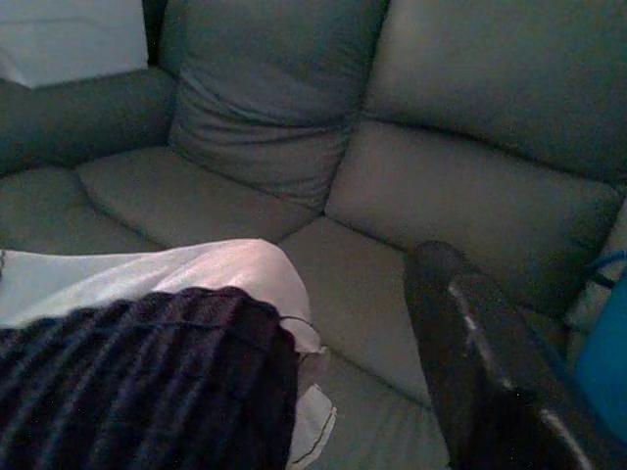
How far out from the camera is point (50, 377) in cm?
7.1

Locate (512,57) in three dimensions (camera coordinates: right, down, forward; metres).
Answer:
(0.335, -0.298, 0.653)

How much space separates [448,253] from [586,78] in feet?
2.320

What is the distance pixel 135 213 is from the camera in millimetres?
782

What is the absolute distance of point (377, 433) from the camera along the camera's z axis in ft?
1.556

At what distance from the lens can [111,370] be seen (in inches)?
2.67

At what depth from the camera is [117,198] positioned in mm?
811

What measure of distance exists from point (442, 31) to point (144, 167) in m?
0.695

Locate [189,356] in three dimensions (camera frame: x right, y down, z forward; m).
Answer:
(-0.023, 0.023, 0.072)

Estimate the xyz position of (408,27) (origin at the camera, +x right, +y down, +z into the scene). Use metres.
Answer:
(0.181, -0.397, 0.747)

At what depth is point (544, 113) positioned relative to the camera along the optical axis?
25.92 inches

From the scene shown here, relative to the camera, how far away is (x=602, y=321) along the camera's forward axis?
1.839 ft

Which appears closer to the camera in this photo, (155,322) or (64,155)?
(155,322)

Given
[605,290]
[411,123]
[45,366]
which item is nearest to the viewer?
[45,366]

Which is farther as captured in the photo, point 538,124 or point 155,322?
point 538,124

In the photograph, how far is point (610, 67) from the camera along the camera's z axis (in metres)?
0.596

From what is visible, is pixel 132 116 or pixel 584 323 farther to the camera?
pixel 132 116

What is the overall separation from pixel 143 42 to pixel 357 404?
100.6cm

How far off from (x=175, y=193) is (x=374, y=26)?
1.770ft

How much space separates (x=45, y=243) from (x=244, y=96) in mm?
493

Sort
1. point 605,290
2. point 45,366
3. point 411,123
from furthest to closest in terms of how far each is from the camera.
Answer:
point 411,123, point 605,290, point 45,366

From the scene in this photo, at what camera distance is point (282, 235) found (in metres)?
0.792

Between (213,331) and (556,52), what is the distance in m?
0.749
